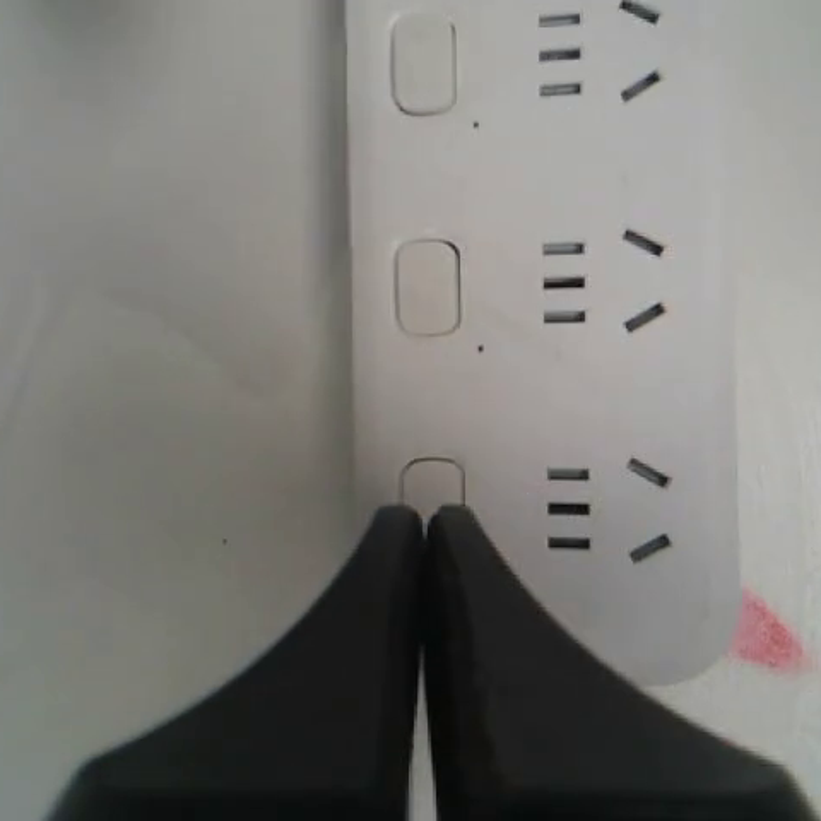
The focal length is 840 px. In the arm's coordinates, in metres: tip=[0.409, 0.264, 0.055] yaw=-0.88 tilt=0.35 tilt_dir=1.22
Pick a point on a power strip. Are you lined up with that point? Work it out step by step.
Power strip: pixel (544, 329)
Going straight down, the gripper lands at: (473, 506)
Gap right in the image: about 0.015 m
Gap up in the image: about 0.041 m
Image right, in the arm's axes = (cos(yaw), sin(yaw)) = (cos(-0.88), sin(-0.88)) = (0.637, -0.771)
Image up, in the arm's axes = (-sin(yaw), cos(yaw)) = (0.771, 0.637)
Move = gap right * image right + gap up * image up = 0.015 * (0.637, -0.771) + 0.041 * (0.771, 0.637) = (0.041, 0.015) m
New position = tip + move = (0.409, 0.264) + (0.041, 0.015) = (0.450, 0.279) m
Distance to move = sqrt(0.041^2 + 0.015^2) = 0.044 m
Lined up (within 0.02 m)? 0.044 >= 0.02, so no
